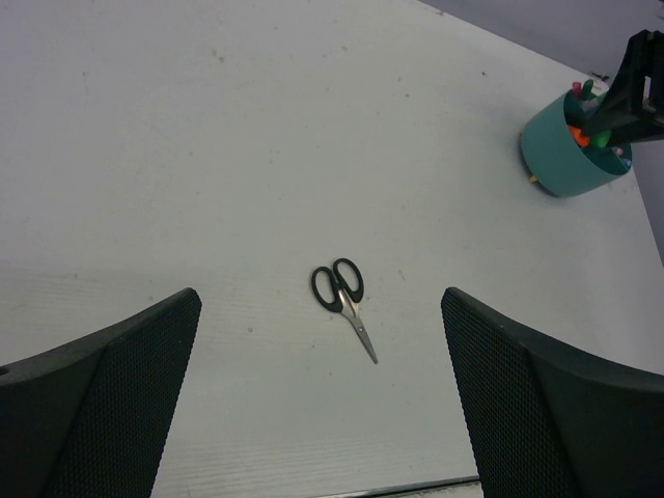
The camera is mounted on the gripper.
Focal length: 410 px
**Question:** Report the depth difference of the surface at (570,50) with respect to the black-handled scissors seen at (339,291).
**Answer:** I'd say 38.3 centimetres.

**Question:** please estimate depth for the surface at (454,42)
**Answer:** I'd estimate 66.9 centimetres.

**Question:** Please estimate how far the surface at (110,343) lies from the black-handled scissors seen at (339,291).
**Answer:** 33.9 centimetres or so.

**Question:** If you measured straight from the surface at (387,359) to the surface at (560,399) with a ruler, what would you get?
**Answer:** Somewhere around 36.8 centimetres.

